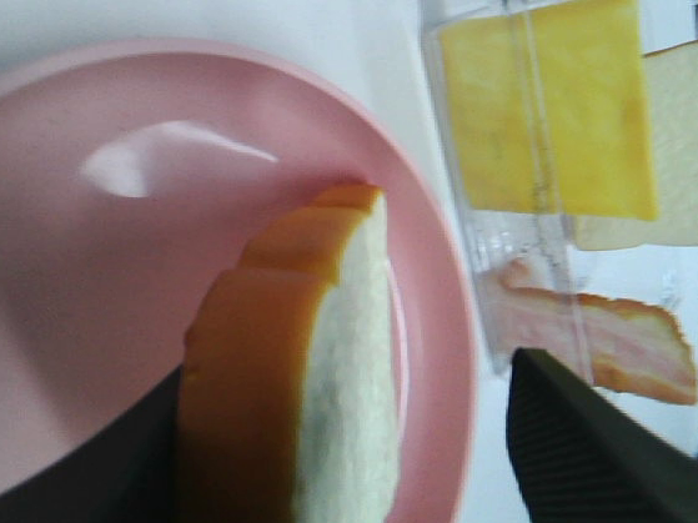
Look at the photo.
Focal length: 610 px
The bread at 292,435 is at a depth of eighty-eight millimetres.
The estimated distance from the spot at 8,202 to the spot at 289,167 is eighty millimetres.
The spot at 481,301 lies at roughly two hundred ninety-eight millimetres from the camera.
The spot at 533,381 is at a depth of one hundred five millimetres.
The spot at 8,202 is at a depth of one hundred forty millimetres.
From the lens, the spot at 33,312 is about one hundred forty-nine millimetres away.
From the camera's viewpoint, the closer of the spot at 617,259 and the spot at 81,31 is the spot at 81,31.
